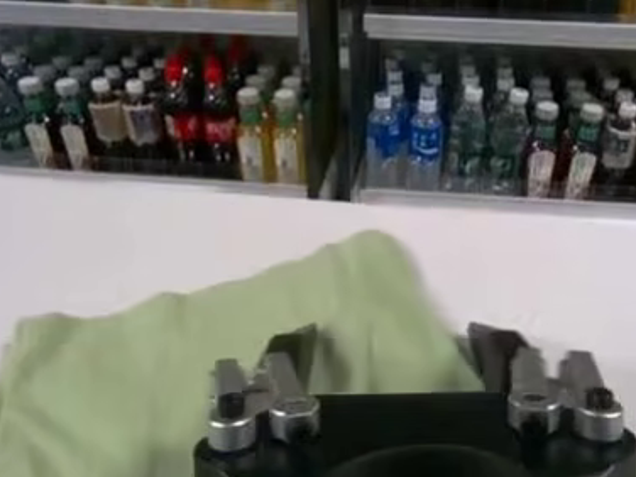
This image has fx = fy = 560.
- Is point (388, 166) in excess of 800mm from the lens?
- Yes
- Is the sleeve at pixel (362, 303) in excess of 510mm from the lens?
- No
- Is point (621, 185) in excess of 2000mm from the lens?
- No
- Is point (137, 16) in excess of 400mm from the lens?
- Yes
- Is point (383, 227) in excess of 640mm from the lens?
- No
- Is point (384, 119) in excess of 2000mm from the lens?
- No
